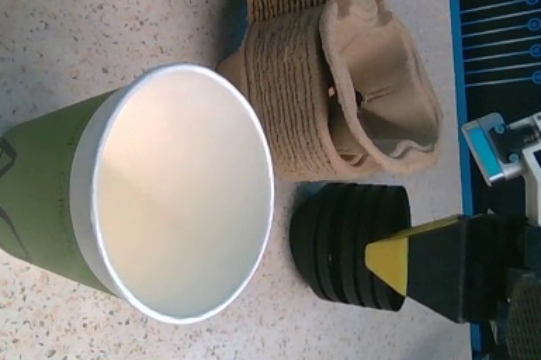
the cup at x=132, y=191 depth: 9.6 inches
